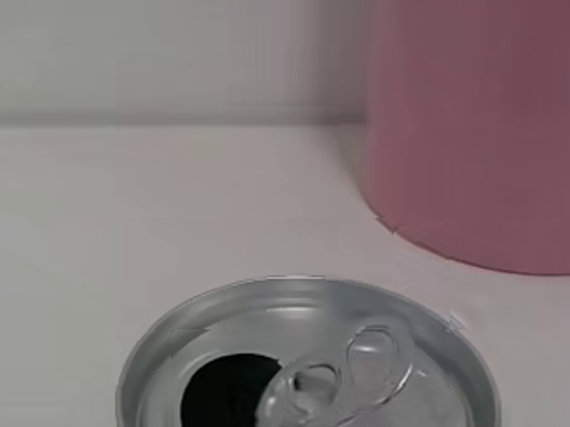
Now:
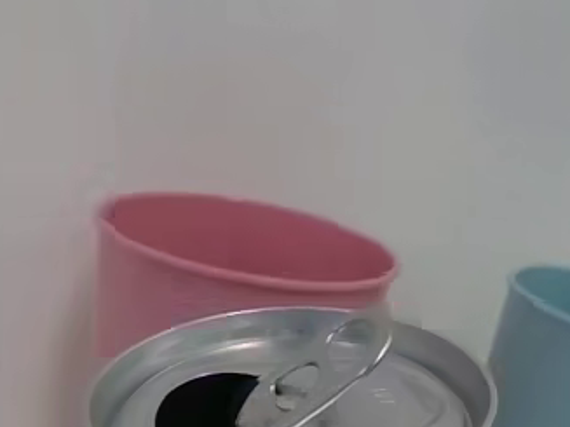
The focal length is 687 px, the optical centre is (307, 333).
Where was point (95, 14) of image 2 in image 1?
out of view
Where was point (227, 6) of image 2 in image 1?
out of view
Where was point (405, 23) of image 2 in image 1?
out of view
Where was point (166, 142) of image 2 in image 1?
out of view
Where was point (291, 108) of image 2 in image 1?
out of view
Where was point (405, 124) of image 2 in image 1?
out of view
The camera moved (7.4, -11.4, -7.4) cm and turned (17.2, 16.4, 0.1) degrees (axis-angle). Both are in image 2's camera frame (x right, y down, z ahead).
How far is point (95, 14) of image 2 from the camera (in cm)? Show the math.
Match in image 1: out of view, so can't triangulate
Depth ≈ 39.7 cm
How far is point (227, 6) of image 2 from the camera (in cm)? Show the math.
Match in image 1: out of view, so can't triangulate
Depth ≈ 41.8 cm
